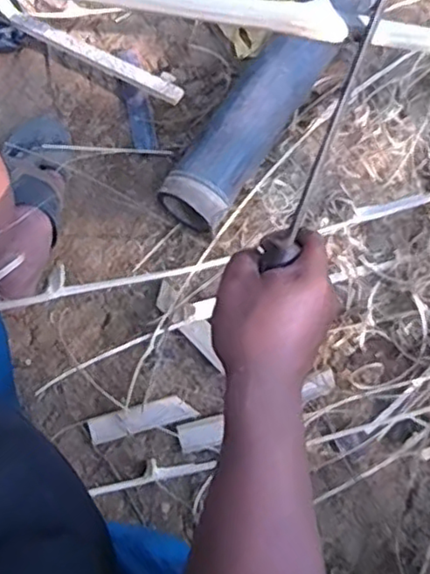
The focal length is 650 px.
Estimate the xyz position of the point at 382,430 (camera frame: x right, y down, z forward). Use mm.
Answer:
(215, 186, 853)

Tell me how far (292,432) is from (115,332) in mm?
502

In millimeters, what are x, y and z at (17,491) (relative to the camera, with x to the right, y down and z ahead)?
(-105, 109, 339)

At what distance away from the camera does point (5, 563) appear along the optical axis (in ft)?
0.963

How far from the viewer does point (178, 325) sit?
0.878 metres

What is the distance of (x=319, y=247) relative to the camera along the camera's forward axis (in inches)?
18.32

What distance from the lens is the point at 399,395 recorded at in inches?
33.92

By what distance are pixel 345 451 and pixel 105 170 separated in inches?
20.14

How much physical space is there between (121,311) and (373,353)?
348 millimetres

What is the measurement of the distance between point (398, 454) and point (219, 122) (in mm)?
492

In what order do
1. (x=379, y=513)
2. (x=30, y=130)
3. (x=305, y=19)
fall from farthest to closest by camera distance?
(x=30, y=130) → (x=379, y=513) → (x=305, y=19)

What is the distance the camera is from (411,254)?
921mm

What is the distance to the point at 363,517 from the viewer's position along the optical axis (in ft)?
2.730

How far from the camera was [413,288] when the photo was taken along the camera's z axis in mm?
889

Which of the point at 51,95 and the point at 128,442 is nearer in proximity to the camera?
the point at 128,442

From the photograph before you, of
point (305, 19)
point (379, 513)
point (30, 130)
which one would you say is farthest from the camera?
point (30, 130)

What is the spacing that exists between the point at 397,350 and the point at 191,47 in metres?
0.540

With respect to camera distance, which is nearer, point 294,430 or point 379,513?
point 294,430

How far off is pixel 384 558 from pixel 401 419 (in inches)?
6.77

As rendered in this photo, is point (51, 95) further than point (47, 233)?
Yes

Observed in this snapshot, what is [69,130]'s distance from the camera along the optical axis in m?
0.951

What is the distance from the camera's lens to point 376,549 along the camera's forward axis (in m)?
0.825

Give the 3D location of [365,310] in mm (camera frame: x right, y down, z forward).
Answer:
(204, 31, 898)
